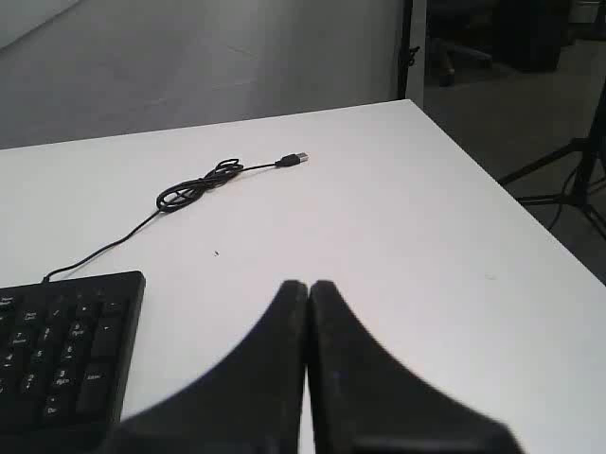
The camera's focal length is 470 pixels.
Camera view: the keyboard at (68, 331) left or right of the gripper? Left.
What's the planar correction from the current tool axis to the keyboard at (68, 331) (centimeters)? Left 16.3 cm; down 12.2 cm.
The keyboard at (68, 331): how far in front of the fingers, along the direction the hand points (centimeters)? 17.9 cm.
